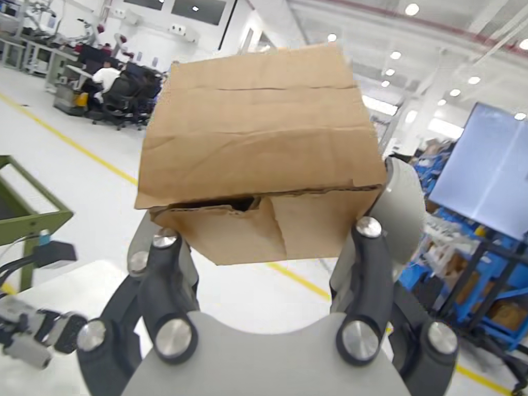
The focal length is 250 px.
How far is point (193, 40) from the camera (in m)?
6.395
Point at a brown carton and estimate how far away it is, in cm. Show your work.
Location: (260, 161)
Endpoints: (140, 164), (377, 147)
Size in pixels = sqrt((377 - 140)**2 + (164 - 147)**2) = 238 px
Real size ~ 8.0 cm
Depth = focal length * real size / size in pixels = 250 * 8.0 / 238 = 8.4 cm
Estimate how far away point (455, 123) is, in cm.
613.9
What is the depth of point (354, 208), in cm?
8.8
